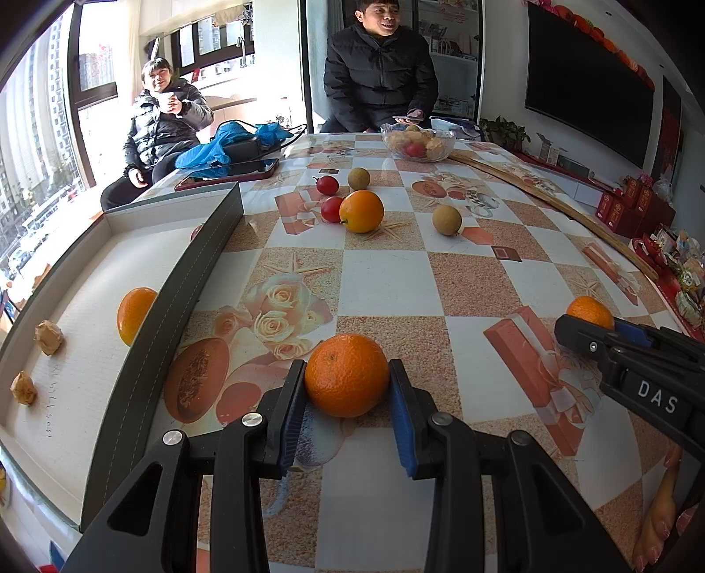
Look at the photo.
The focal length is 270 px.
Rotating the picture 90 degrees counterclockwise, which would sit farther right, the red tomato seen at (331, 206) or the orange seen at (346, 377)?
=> The orange
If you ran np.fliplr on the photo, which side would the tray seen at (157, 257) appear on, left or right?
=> Right
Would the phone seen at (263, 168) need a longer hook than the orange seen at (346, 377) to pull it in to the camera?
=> Yes
